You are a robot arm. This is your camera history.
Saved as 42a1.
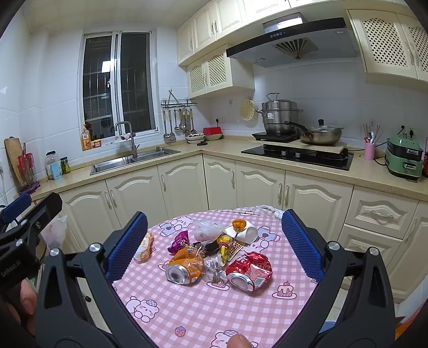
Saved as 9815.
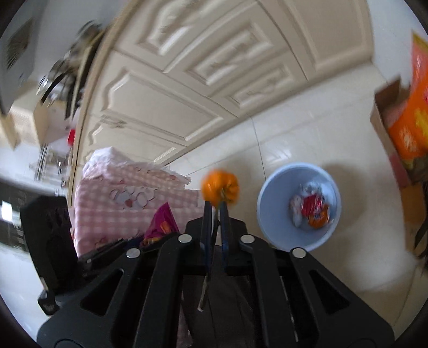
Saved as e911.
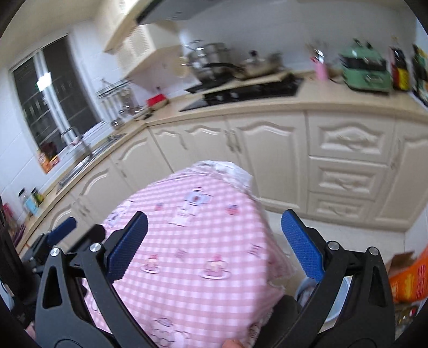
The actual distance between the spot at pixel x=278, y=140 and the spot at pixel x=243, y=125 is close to 7 inches.
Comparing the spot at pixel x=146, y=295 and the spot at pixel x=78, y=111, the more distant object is the spot at pixel x=78, y=111.
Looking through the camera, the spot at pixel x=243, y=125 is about 31 inches away.
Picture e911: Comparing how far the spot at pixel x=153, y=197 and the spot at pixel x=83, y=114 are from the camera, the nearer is the spot at pixel x=153, y=197.
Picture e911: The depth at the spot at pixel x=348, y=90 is 19 inches.
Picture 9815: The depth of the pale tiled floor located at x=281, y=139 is 29 inches.
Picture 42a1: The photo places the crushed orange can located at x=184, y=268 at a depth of 13 inches.
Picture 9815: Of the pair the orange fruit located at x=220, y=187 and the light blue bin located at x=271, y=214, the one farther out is the light blue bin.
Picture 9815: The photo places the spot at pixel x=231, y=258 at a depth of 3 inches.
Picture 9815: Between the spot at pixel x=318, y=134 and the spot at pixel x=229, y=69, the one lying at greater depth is the spot at pixel x=318, y=134.
